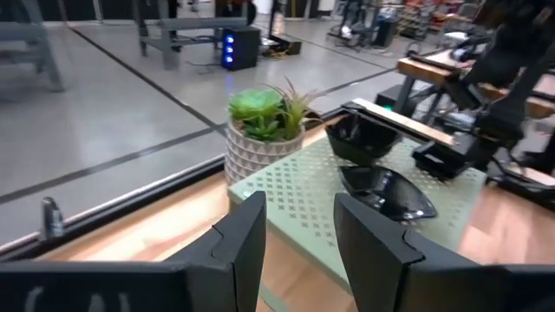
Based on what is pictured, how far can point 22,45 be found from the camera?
2.323 m

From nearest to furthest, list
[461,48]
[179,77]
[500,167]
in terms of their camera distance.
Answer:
[500,167], [461,48], [179,77]

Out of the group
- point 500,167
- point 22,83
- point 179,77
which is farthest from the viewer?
point 179,77

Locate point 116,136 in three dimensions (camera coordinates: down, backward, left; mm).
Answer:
(-160, -2046, 1193)

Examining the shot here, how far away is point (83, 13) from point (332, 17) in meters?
4.871

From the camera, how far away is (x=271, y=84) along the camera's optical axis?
3435 mm

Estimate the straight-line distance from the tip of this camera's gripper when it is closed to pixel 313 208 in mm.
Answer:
203

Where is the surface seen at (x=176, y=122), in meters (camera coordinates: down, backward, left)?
(-0.298, -2.339, 0.858)

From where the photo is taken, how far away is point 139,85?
2.825 m

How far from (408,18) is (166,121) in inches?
205.86

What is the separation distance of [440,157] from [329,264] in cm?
25.5

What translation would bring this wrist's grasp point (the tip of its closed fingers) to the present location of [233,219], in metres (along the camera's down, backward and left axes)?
(-0.002, 0.031, 0.023)

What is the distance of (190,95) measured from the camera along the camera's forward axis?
2.814 m

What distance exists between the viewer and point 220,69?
11.789 ft

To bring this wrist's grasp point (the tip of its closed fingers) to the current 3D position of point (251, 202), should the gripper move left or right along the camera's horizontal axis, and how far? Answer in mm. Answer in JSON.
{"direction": "left", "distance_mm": 19}

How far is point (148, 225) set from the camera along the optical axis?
0.419m

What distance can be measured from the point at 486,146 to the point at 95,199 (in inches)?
68.99

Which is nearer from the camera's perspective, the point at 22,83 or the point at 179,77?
the point at 22,83

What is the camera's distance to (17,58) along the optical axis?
2.335m

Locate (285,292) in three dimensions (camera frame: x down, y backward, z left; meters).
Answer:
(0.177, -0.368, -0.009)

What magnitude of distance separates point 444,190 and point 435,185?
0.012 m

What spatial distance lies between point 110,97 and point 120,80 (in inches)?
17.32

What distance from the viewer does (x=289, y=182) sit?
33.9 centimetres

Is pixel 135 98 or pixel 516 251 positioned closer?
pixel 516 251

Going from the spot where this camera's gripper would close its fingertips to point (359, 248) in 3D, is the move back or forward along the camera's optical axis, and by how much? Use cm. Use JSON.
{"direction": "back", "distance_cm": 2.7}

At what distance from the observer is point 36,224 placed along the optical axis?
4.412ft

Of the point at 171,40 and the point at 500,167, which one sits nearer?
the point at 500,167
